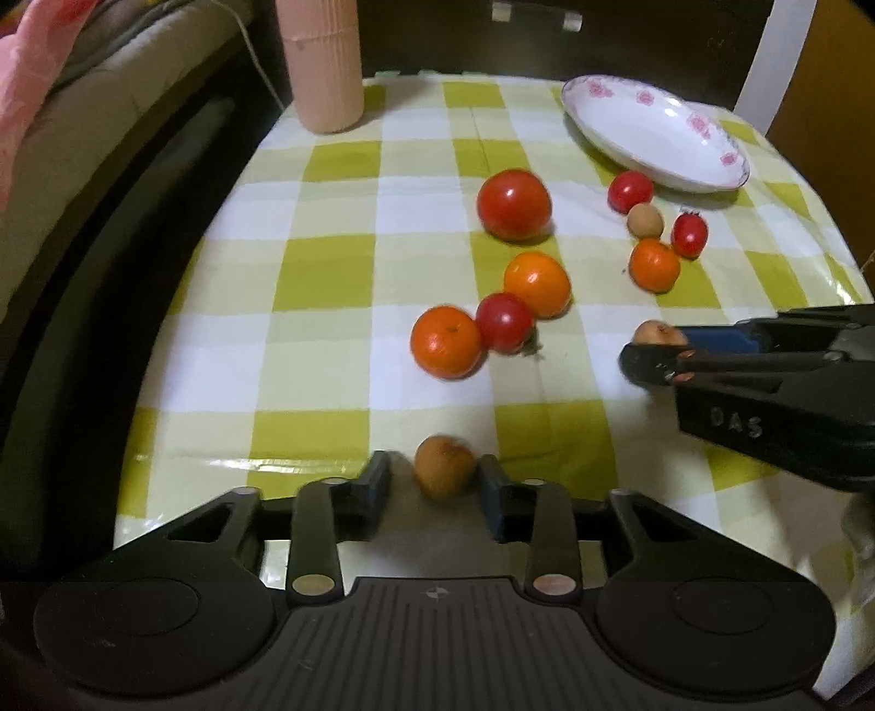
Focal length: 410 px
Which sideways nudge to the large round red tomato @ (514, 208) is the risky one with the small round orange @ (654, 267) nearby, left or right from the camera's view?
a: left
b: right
b
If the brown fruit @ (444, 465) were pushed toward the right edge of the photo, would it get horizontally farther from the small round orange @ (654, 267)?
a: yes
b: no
b
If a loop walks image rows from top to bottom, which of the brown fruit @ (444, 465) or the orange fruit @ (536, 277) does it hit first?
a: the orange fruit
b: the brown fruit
a
